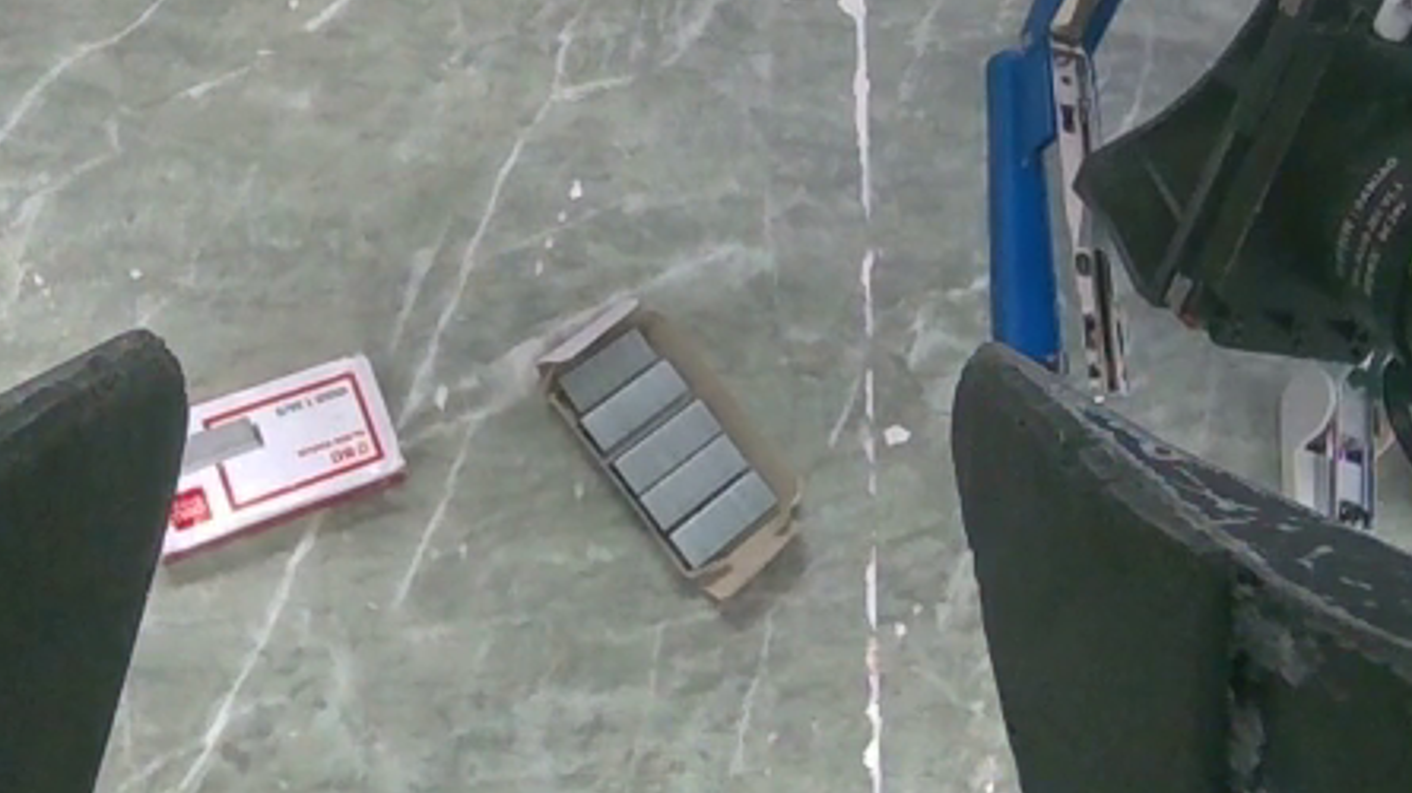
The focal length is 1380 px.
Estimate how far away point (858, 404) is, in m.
0.439
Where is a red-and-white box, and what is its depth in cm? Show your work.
Position in the image: (290, 448)
Endpoints: (244, 392), (286, 515)
Size in the image = sqrt((286 - 244)**2 + (515 - 392)**2) = 130 px
True size ~ 3.6 cm
Distance from the camera = focal length * true size / size in the image = 1380 * 3.6 / 130 = 38.2 cm
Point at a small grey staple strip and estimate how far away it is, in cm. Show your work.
Position in the image: (709, 531)
Endpoints: (681, 557), (766, 486)
Size in the image = sqrt((766 - 681)**2 + (557 - 486)**2) = 111 px
True size ~ 3.4 cm
Distance from the camera = focal length * true size / size in the image = 1380 * 3.4 / 111 = 42.3 cm
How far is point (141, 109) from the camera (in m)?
0.421
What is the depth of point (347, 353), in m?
0.405
